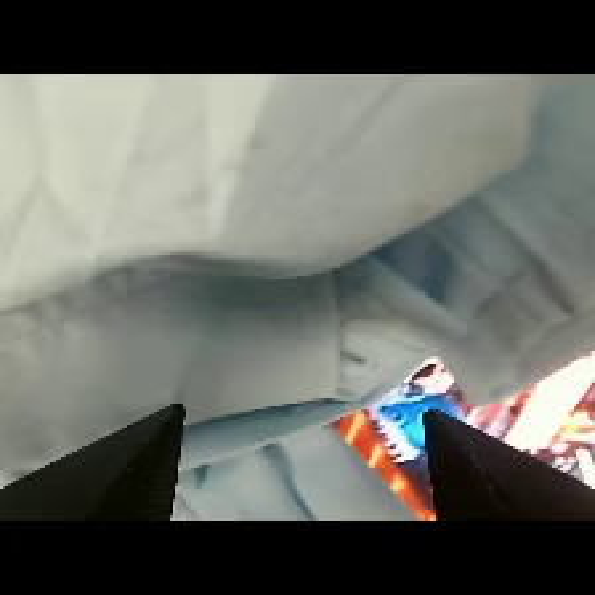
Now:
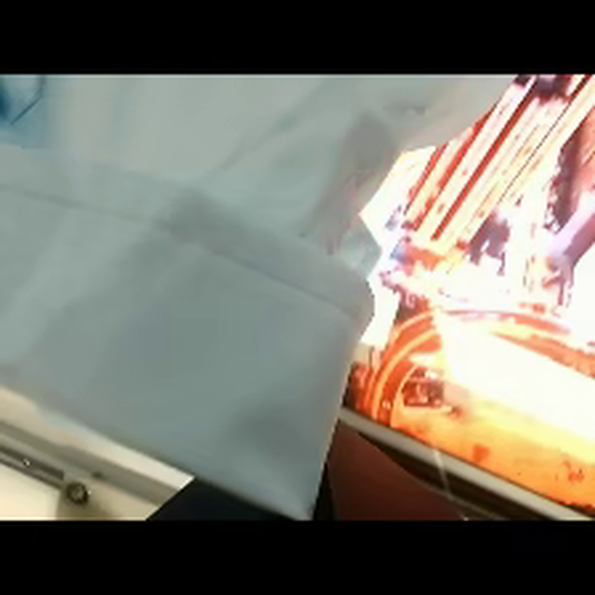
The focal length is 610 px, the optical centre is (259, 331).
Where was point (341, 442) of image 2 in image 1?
on the gripper
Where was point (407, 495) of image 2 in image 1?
on the gripper
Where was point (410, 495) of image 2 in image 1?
on the gripper
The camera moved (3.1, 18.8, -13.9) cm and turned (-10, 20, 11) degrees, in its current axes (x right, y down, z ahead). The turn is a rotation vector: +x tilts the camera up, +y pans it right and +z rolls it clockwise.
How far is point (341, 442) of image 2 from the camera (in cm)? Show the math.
Same point in image 1: it moves with the camera, so can't triangulate
Depth by eye ≈ 13.9 cm
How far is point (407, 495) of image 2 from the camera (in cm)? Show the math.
Same point in image 1: it moves with the camera, so can't triangulate
Depth by eye ≈ 11.2 cm
